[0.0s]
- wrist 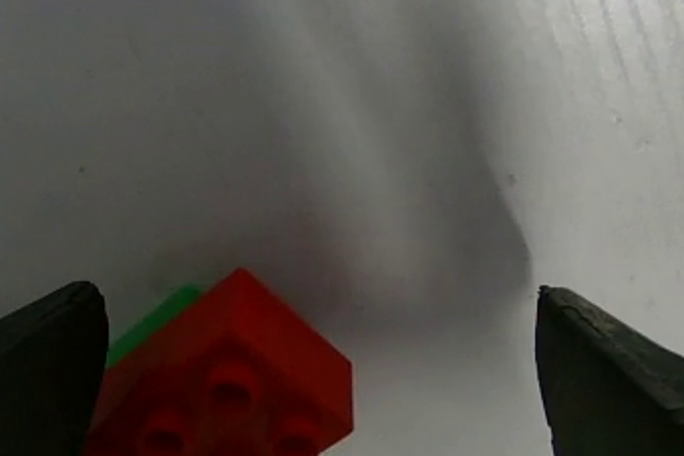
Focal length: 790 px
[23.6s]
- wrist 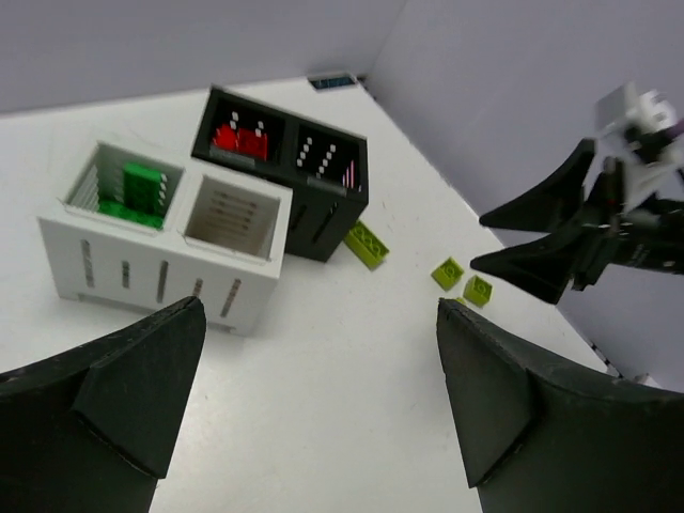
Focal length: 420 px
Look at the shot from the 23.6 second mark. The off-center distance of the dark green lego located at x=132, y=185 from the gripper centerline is 18.4 cm to the left.
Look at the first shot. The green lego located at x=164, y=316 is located 3.2 cm from the end effector's fingertips.
